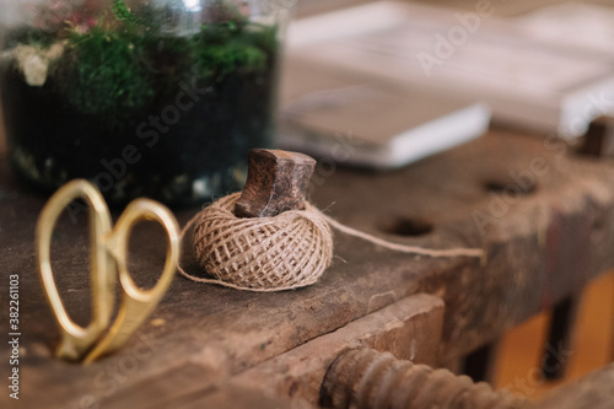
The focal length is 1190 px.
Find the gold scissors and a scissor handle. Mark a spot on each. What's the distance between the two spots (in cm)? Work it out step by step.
Gold scissors: pixel (104, 270), depth ≈ 52.4 cm
Scissor handle: pixel (98, 268), depth ≈ 52.3 cm
Offset in the image plane ≈ 0.3 cm
Depth offset = 52.4 - 52.3 = 0.1 cm
Distance = √(offset in the image plane² + depth offset²) = √(0.3² + 0.1²) = 0.3 cm
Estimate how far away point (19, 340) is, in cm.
55.9
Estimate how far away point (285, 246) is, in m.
0.60
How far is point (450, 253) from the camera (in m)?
0.70
